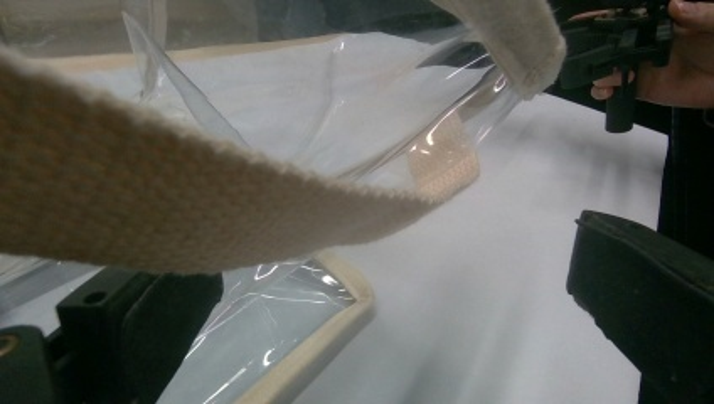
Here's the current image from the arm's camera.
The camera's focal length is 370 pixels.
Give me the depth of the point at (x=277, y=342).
roughly 163mm
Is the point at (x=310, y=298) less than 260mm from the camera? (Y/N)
Y
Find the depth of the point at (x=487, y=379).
roughly 171mm
